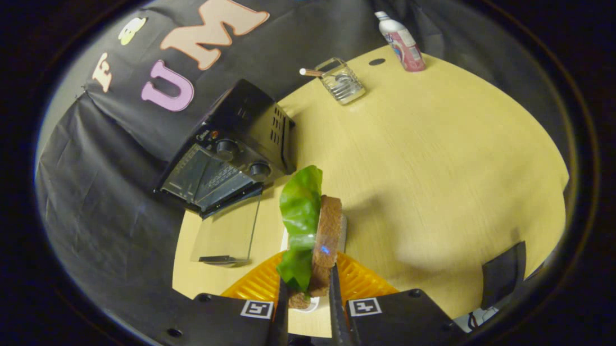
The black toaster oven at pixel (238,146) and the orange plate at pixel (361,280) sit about 0.271 meters from each other.
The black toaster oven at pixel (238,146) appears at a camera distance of 0.281 meters.
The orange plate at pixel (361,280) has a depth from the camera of 0.085 meters.
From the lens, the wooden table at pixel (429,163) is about 0.201 meters away.
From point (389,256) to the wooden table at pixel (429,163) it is 0.140 meters.
